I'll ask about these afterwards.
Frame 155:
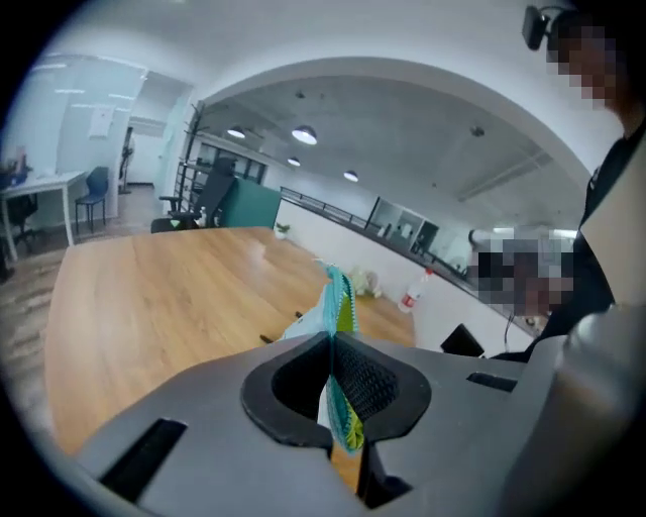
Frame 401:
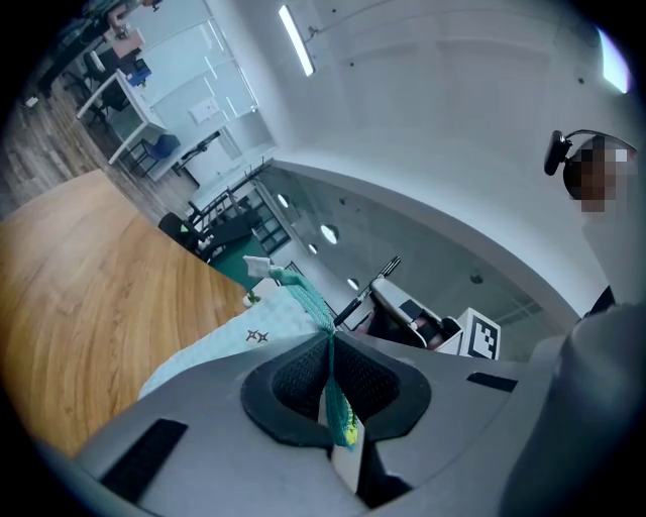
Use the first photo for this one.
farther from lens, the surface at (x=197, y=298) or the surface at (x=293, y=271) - the surface at (x=293, y=271)
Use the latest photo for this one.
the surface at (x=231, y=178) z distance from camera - 258.3 cm
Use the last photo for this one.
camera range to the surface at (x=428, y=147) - 160.6 cm
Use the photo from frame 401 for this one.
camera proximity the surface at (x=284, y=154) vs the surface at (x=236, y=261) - the surface at (x=236, y=261)
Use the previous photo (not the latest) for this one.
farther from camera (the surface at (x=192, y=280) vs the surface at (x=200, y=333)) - the surface at (x=192, y=280)
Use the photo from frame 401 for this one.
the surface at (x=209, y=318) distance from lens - 47.2 cm
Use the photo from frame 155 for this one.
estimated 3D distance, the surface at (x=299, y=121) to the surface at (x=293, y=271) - 543.5 cm
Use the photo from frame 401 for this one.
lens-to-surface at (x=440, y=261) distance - 284.9 cm
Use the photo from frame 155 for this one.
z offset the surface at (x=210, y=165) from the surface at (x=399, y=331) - 405.8 cm
